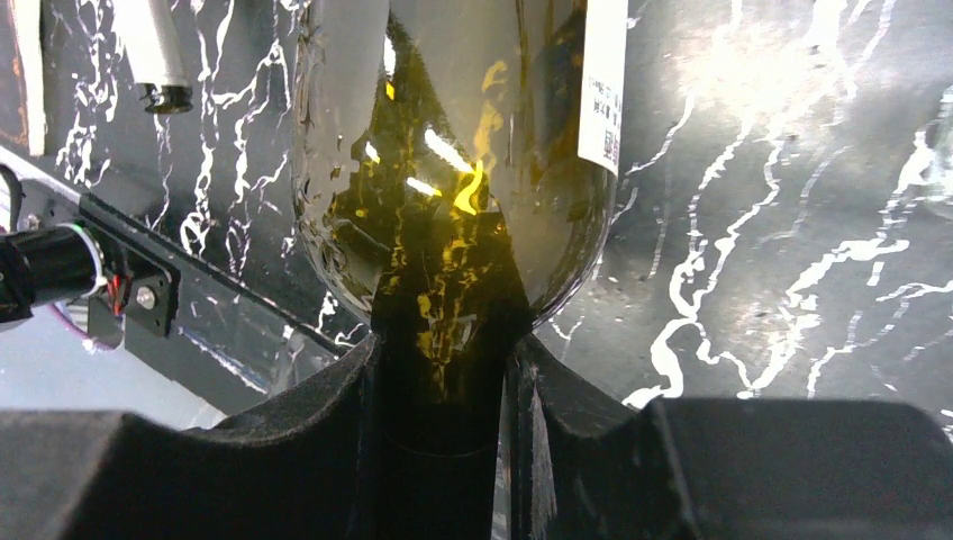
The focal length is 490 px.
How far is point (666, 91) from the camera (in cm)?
23.2
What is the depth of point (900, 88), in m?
0.200
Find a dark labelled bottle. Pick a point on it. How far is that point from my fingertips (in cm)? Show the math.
Where the fingertips would meet: at (451, 333), depth ≈ 14.9 cm
Dark labelled bottle: at (454, 201), depth ≈ 9.3 cm
Forward = object depth - fingertip depth = 9.3 - 14.9 = -5.6 cm
Right of the fingertips ≈ 0.4 cm
Down from the fingertips ≈ -3.1 cm
Straight-line distance = √(forward² + right² + down²) = √((-5.6)² + 0.4² + (-3.1)²) = 6.4 cm
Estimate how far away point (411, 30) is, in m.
0.090
